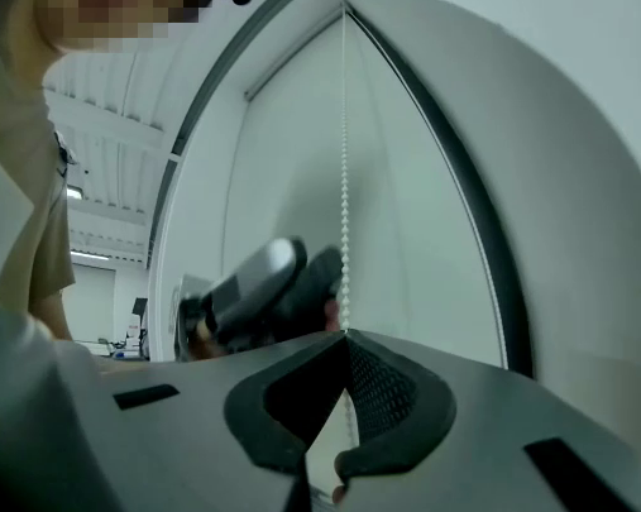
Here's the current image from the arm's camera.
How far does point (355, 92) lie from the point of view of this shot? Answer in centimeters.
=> 36.0 centimeters.
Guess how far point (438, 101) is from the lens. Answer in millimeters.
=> 228 millimeters.
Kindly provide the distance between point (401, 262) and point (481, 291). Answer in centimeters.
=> 10.9 centimeters.
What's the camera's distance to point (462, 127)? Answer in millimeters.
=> 204 millimeters.
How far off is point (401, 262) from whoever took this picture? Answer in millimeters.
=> 247 millimeters.
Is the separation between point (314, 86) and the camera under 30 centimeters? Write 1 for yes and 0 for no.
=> 0
